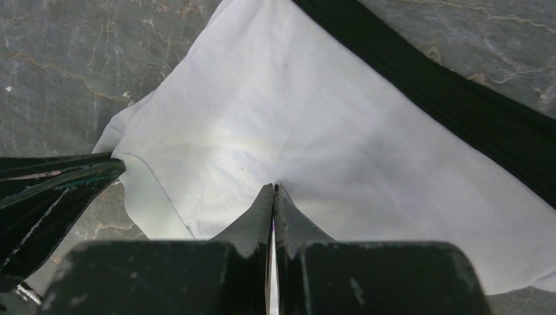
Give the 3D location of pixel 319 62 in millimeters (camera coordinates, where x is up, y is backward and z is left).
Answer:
(49, -144, -22)

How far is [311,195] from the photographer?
0.156 meters

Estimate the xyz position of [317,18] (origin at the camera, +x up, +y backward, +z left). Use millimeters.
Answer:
(70, -141, -20)

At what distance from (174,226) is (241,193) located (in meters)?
0.057

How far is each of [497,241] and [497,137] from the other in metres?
0.051

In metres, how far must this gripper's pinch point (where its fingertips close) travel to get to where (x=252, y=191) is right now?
0.021

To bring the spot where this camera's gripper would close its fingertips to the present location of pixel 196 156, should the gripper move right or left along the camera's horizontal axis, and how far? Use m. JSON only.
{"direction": "left", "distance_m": 0.047}

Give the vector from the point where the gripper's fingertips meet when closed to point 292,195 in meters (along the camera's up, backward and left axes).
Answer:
(-0.004, -0.010, -0.010)

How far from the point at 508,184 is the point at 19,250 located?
0.811ft

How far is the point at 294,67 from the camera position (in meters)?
0.148

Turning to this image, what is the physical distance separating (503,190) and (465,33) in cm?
7.5

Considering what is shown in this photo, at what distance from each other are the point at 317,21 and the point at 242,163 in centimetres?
8.5

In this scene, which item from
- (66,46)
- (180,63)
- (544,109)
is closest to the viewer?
(544,109)

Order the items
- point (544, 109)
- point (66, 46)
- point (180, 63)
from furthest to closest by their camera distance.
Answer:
1. point (66, 46)
2. point (180, 63)
3. point (544, 109)

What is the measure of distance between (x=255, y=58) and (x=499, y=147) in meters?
0.126

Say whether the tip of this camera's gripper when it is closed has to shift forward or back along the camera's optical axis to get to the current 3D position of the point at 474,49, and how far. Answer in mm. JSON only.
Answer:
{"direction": "back", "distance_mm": 21}

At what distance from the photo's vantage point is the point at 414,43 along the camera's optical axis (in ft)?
0.440

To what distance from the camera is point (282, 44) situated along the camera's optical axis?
5.79 inches

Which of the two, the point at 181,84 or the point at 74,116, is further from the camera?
the point at 74,116

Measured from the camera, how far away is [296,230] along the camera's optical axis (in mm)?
87

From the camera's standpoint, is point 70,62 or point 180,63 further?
point 70,62

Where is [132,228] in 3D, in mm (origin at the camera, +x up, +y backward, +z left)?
(-51, -206, 105)

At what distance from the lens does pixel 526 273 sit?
0.137 meters

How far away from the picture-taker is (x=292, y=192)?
0.159 meters

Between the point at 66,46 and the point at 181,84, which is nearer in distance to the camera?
the point at 181,84

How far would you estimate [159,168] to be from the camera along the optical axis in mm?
182

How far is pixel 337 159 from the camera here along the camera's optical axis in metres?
0.149
